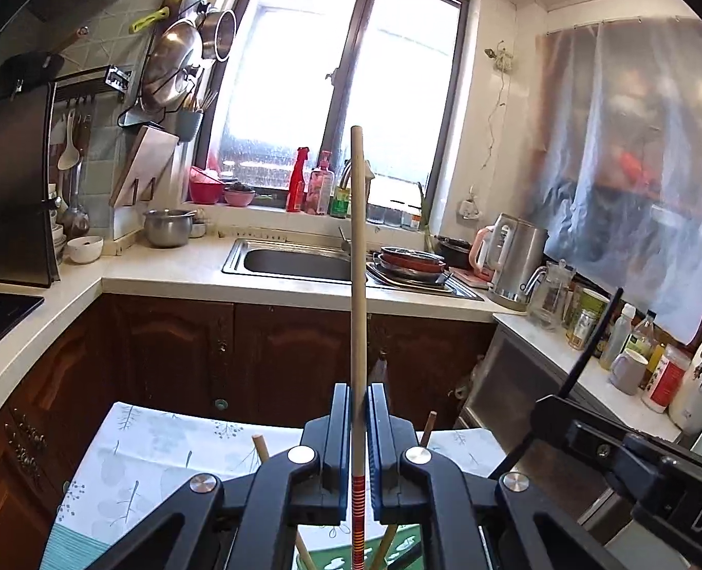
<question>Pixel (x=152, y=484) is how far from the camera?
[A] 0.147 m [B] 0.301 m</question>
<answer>B</answer>
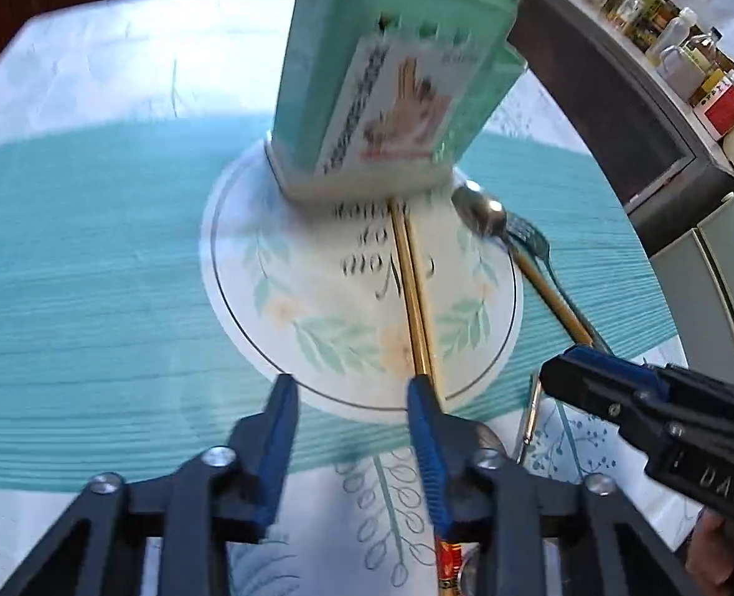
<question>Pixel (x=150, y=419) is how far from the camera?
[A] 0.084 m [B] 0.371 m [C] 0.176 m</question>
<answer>C</answer>
